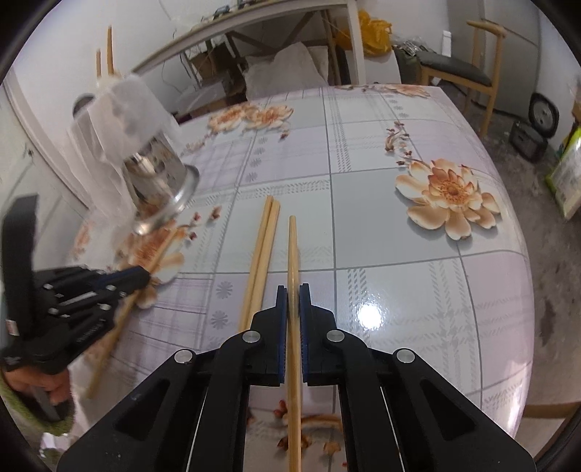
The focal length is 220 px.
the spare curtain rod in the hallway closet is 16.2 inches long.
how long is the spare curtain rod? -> the spare curtain rod is 16.2 inches long.
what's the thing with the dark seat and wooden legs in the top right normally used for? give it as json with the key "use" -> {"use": "sitting on"}
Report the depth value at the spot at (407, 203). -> 16.8 centimeters
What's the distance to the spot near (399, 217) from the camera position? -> 16.3 centimeters
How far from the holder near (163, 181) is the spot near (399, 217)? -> 23.4 centimeters
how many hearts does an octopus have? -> three hearts
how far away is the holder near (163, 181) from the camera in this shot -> 20.6 centimeters
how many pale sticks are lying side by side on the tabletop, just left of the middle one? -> there are two of them.
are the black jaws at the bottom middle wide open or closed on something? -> closed on something
